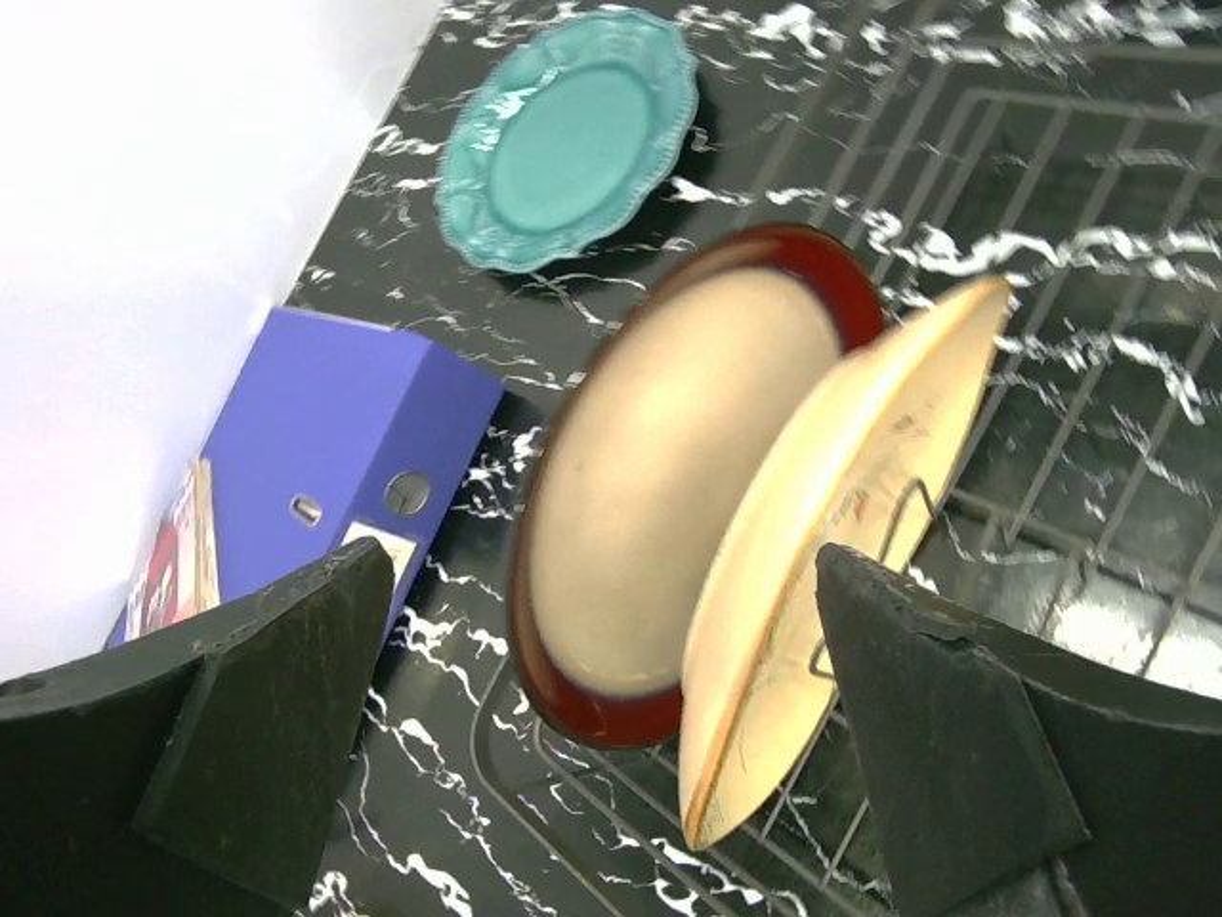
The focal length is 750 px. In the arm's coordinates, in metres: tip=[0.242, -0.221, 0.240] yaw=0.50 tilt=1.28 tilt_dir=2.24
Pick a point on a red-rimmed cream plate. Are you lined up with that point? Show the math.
Red-rimmed cream plate: at (673, 421)
Going straight down, the gripper lands at: (707, 608)
Offset right in the image ~ -0.020 m
Offset up in the image ~ 0.068 m
Image right, in the arm's axes = (cos(yaw), sin(yaw)) = (cos(0.50), sin(0.50)) = (0.878, 0.479)
Image up, in the arm's axes = (-sin(yaw), cos(yaw)) = (-0.479, 0.878)
Move = offset right * image right + offset up * image up = -0.020 * (0.878, 0.479) + 0.068 * (-0.479, 0.878) = (-0.050, 0.050) m
Target = tip + move = (0.242, -0.221) + (-0.050, 0.050) = (0.192, -0.171) m
Distance to move = sqrt((-0.050)**2 + 0.050**2) = 0.071 m
Lined up (within 0.02 m)? 0.071 >= 0.02, so no
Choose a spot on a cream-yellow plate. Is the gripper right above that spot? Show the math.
Cream-yellow plate: at (749, 619)
Going straight down, the gripper lands at: (707, 608)
Offset right in the image ~ 0.019 m
Offset up in the image ~ -0.008 m
Image right, in the arm's axes = (cos(yaw), sin(yaw)) = (cos(0.50), sin(0.50)) = (0.878, 0.479)
Image up, in the arm's axes = (-sin(yaw), cos(yaw)) = (-0.479, 0.878)
Move = offset right * image right + offset up * image up = 0.019 * (0.878, 0.479) + (-0.008) * (-0.479, 0.878) = (0.021, 0.002) m
Target = tip + move = (0.242, -0.221) + (0.021, 0.002) = (0.263, -0.219) m
Distance to move = sqrt(0.021**2 + 0.002**2) = 0.021 m
Lined up (within 0.02 m)? 0.021 >= 0.02, so no
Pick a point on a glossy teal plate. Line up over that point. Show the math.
Glossy teal plate: at (562, 144)
Going straight down, the gripper lands at: (707, 608)
Offset right in the image ~ -0.155 m
Offset up in the image ~ 0.361 m
Image right, in the arm's axes = (cos(yaw), sin(yaw)) = (cos(0.50), sin(0.50)) = (0.878, 0.479)
Image up, in the arm's axes = (-sin(yaw), cos(yaw)) = (-0.479, 0.878)
Move = offset right * image right + offset up * image up = -0.155 * (0.878, 0.479) + 0.361 * (-0.479, 0.878) = (-0.309, 0.243) m
Target = tip + move = (0.242, -0.221) + (-0.309, 0.243) = (-0.067, 0.022) m
Distance to move = sqrt((-0.309)**2 + 0.243**2) = 0.393 m
Lined up before moving (within 0.02 m)? 0.393 >= 0.02, so no
